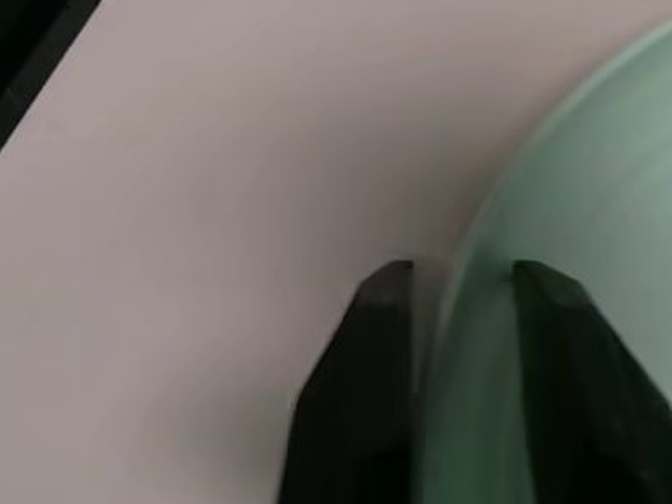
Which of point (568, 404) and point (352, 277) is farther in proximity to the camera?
point (352, 277)

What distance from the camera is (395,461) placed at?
0.249ft

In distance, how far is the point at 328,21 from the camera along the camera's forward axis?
15.0 cm

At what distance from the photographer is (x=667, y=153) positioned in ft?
0.39

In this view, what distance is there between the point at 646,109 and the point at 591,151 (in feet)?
0.04

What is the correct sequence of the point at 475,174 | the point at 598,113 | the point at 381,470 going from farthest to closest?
1. the point at 475,174
2. the point at 598,113
3. the point at 381,470

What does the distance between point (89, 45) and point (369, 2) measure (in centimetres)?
6.6

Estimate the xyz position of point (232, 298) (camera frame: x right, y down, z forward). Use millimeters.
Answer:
(-20, 9, 141)

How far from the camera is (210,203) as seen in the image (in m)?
0.15

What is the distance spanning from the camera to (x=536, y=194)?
119mm

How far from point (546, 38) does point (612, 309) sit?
0.06m

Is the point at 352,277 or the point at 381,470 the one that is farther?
the point at 352,277

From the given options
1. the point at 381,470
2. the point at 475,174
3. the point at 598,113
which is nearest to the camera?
the point at 381,470

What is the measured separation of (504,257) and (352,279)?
0.03 m

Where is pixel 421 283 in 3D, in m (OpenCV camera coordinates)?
(0.017, 0.006, 0.136)

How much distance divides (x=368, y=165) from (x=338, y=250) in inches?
0.75

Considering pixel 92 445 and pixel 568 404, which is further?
pixel 92 445

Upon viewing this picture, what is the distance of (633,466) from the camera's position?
71mm

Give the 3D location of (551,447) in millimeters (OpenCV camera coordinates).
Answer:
(29, 26, 91)

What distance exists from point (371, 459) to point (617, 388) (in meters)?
0.03

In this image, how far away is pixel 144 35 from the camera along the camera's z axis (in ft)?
0.52

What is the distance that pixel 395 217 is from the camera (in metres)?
0.14

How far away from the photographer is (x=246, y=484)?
5.28 inches
